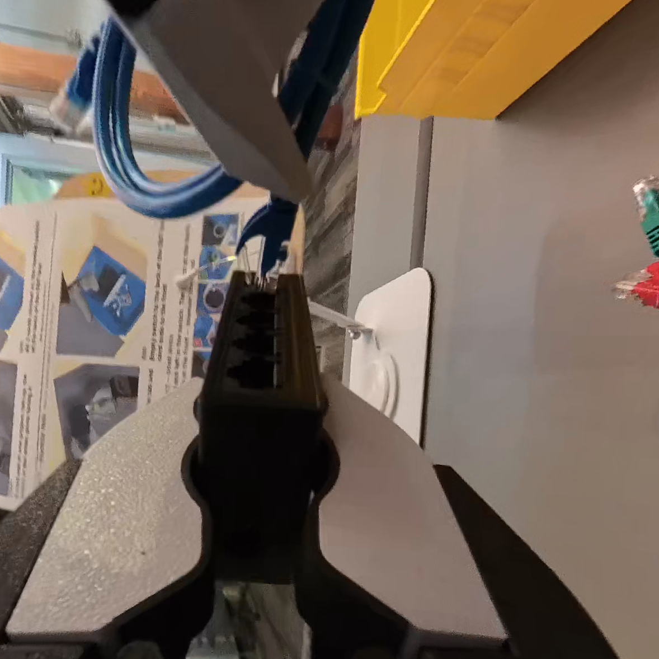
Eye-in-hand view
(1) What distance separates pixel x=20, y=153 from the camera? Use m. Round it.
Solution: 3.67 metres, roughly.
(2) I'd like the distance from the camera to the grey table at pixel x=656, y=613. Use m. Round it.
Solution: Its depth is about 0.20 metres.
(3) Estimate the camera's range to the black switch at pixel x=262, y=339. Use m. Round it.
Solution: The camera is 0.10 metres from the black switch at pixel x=262, y=339.
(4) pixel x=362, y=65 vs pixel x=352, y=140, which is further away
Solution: I'd go with pixel x=352, y=140.
